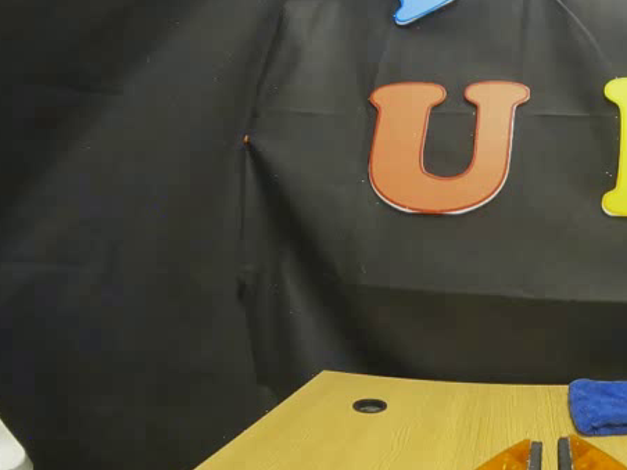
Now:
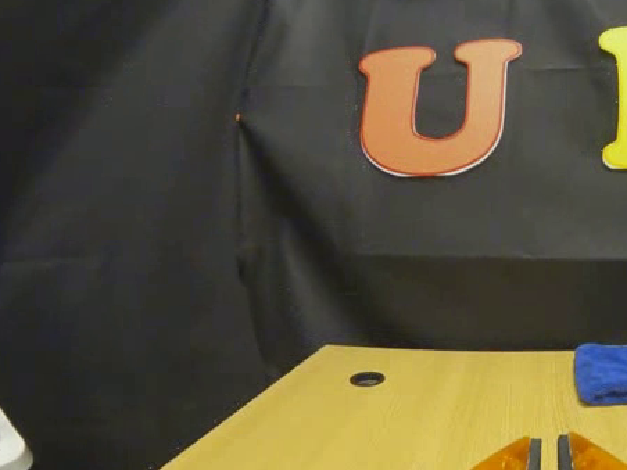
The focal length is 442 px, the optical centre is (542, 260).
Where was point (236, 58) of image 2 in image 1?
[248, 78]
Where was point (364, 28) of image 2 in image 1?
[376, 58]
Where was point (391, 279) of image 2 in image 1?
[392, 310]
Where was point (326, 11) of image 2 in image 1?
[340, 38]
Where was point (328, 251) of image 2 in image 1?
[329, 279]
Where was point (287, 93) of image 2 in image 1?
[298, 119]
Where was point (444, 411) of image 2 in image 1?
[448, 439]
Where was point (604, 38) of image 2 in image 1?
[609, 87]
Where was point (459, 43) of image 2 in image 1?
[470, 83]
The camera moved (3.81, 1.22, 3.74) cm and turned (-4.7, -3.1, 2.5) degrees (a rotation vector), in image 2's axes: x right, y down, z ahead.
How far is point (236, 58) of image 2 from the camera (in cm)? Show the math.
In image 1: (248, 78)
Lens distortion: too large to triangulate
Depth by eye ≈ 68.6 cm
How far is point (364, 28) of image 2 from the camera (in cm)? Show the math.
In image 1: (376, 58)
Lens distortion: too large to triangulate
Depth by eye ≈ 75.1 cm
